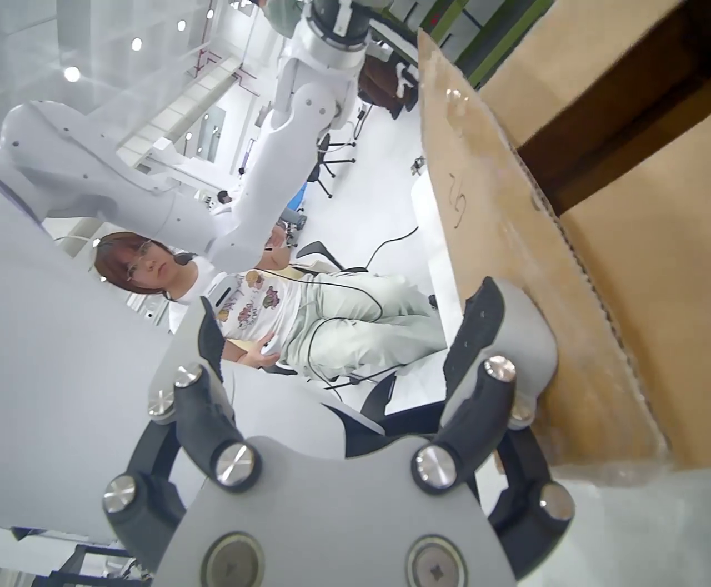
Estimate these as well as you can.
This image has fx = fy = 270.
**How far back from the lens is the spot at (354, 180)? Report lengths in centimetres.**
303.1 cm or so.

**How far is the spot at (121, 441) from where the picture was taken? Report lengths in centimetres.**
It's roughly 22.0 cm from the lens.

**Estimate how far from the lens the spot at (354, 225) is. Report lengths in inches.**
I'd say 99.1 in.

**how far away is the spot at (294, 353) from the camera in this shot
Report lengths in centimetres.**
It's 91.0 cm away.

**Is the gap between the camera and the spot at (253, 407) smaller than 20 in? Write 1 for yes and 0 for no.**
1

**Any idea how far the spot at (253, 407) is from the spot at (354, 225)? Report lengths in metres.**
~2.322 m

